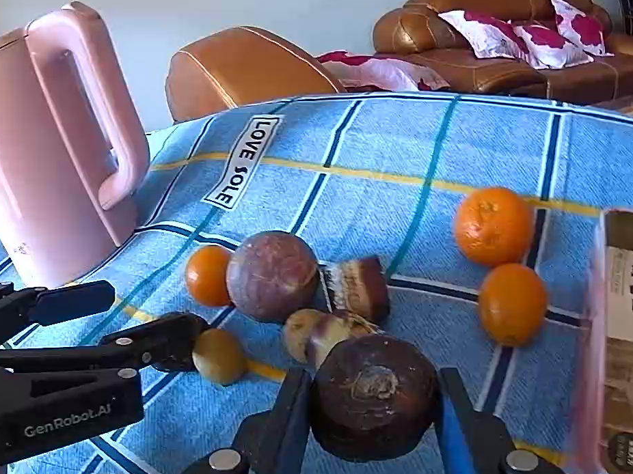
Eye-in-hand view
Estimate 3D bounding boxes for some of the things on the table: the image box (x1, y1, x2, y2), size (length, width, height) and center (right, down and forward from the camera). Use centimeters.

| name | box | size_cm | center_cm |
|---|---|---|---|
| orange fruit | [478, 263, 548, 346] | [3.1, 3.0, 2.9] | [9.1, 3.4, 17.9] |

